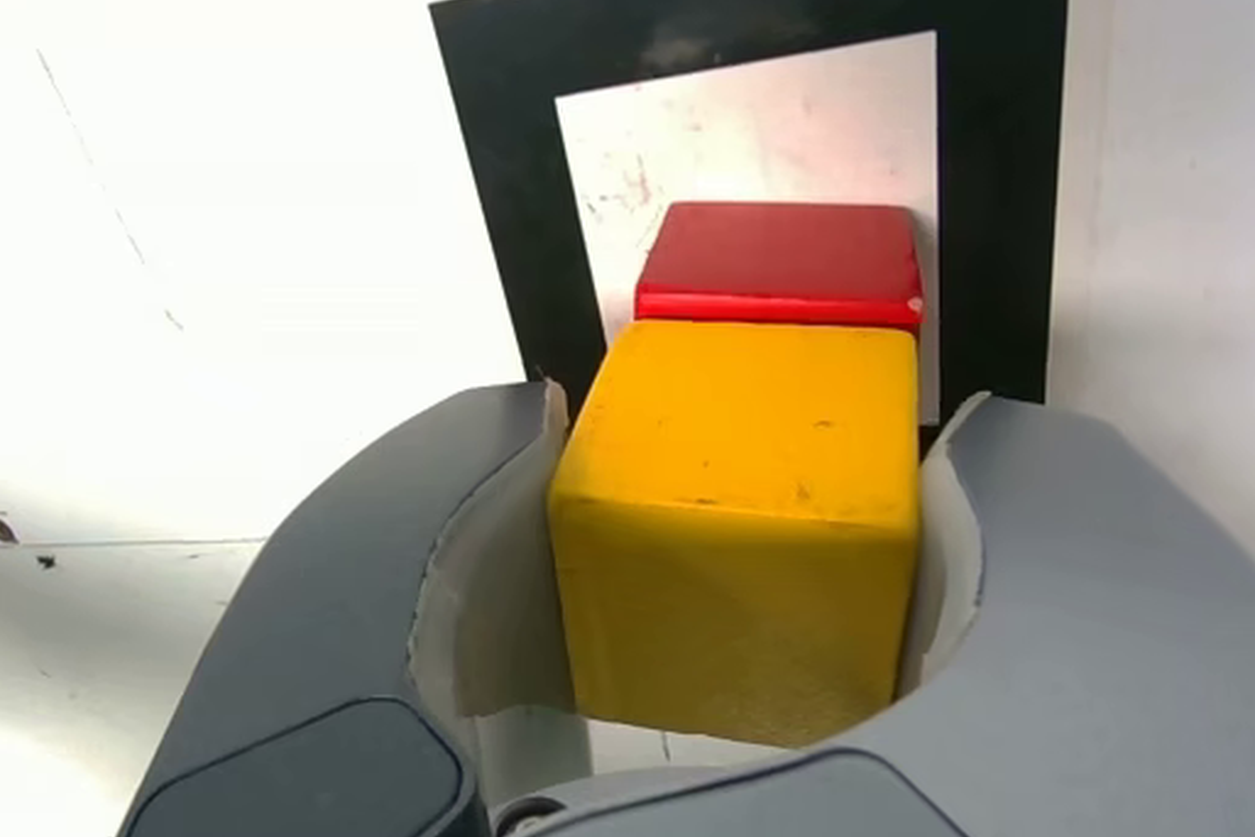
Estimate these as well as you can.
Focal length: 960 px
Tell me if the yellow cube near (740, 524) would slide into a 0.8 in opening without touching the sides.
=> No.
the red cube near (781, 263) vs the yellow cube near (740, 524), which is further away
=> The red cube.
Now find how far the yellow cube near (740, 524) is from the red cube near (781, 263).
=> 5.6 cm.
